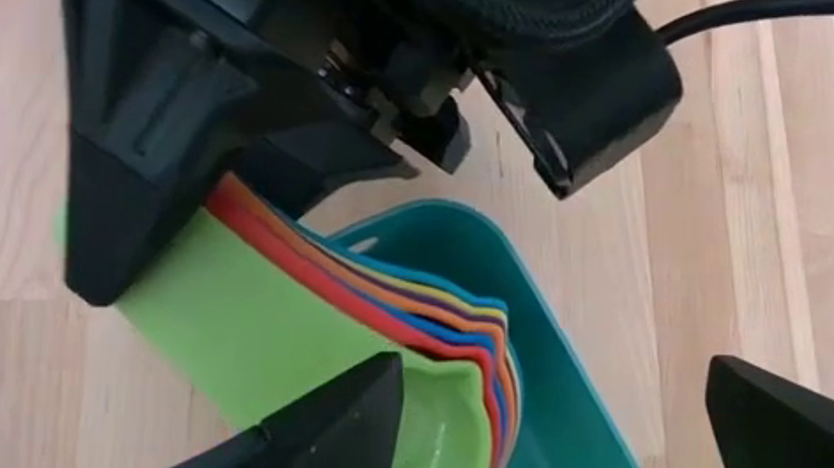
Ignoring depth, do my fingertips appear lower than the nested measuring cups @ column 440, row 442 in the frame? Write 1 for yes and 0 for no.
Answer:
0
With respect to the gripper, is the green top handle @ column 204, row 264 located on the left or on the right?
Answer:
left
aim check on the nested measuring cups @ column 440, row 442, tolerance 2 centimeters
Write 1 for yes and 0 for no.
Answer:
0
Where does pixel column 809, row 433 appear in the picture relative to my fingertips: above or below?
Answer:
below
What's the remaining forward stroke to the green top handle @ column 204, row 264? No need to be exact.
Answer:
0.03 meters
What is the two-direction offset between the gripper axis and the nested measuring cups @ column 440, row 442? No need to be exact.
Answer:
left by 0.03 meters, down by 0.04 meters
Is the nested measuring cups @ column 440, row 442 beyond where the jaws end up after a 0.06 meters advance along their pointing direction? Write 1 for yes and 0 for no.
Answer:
0
